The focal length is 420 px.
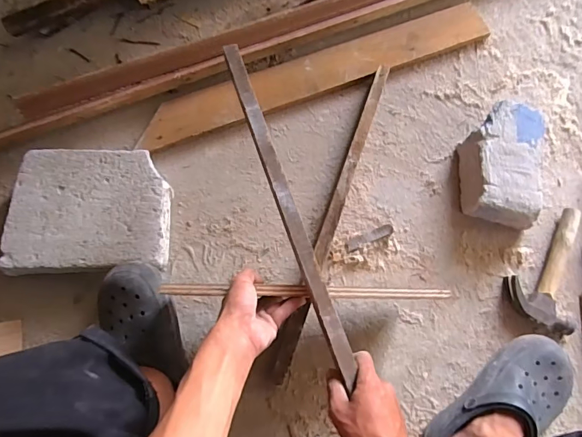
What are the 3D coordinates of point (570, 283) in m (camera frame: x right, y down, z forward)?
(0.493, 0.114, 0.741)

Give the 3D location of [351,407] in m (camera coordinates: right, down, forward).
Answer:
(0.066, 0.208, 0.462)

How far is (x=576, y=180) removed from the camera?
79.5cm

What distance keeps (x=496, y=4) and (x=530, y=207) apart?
0.469 metres

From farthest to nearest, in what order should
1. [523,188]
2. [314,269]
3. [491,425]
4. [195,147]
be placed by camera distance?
[195,147]
[523,188]
[491,425]
[314,269]

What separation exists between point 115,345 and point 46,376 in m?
0.108

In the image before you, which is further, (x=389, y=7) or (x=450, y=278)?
(x=389, y=7)

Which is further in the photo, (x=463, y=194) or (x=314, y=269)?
(x=463, y=194)

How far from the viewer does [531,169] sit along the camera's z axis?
28.03 inches

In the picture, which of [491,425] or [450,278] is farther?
[450,278]

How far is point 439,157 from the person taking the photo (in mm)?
796

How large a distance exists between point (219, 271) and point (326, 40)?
50.0cm

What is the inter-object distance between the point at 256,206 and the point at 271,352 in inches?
10.14

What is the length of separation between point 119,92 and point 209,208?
277 mm

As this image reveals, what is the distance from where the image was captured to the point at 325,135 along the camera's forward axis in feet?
2.629

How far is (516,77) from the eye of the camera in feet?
2.748

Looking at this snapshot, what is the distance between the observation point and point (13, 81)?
0.822m

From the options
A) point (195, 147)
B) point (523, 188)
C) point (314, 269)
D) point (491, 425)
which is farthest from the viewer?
point (195, 147)

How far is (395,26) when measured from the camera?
0.863 metres

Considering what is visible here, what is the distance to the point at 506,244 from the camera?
0.761 metres

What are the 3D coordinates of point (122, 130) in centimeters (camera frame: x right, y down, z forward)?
(-32.1, -16.8, 80.0)

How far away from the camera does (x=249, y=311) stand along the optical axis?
19.32 inches

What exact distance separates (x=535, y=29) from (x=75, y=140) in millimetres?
949
